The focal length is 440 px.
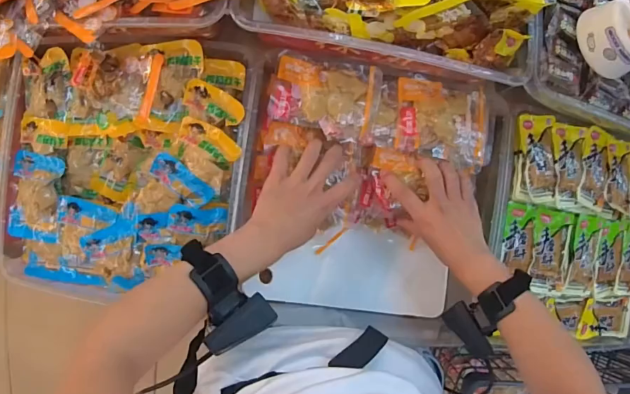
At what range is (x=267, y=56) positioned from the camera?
1.496 feet

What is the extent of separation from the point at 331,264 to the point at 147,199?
242 millimetres

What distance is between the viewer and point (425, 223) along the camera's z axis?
1.527 feet

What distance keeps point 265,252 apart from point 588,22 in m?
0.393

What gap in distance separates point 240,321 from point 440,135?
285 millimetres

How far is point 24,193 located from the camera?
443 millimetres

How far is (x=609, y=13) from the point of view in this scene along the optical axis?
1.026ft

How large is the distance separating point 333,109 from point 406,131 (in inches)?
3.27

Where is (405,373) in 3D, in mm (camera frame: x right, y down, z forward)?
(89, 170, 391)

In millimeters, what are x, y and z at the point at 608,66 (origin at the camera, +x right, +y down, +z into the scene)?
(287, -125, 339)

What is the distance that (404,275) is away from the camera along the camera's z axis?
1.816ft

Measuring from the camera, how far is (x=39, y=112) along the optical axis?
437 millimetres

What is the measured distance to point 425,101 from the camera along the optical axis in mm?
451

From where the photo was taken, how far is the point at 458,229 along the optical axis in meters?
0.451

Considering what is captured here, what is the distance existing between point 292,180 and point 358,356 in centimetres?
19.1

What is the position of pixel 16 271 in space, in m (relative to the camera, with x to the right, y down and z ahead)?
(-0.368, 0.093, 0.440)

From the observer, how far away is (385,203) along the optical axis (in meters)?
0.497
